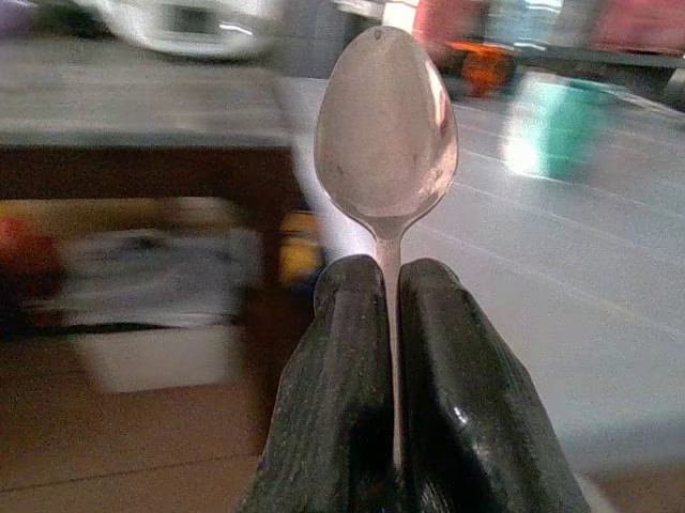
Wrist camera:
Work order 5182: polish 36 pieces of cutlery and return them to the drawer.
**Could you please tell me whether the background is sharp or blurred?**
Blurred, as if by motion

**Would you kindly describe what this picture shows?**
A gripper with two dark fingers holds a metal spoon upright by its handle, with a blurred indoor scene of a pale surface and shelving behind it.

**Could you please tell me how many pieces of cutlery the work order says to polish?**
36 pieces

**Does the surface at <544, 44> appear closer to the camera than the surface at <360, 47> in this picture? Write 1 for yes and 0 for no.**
0

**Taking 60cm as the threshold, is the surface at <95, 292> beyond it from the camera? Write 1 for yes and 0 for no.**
1

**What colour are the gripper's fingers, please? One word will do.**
Black

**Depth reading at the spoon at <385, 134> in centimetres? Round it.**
12cm

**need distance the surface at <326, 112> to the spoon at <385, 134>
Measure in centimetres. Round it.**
2cm

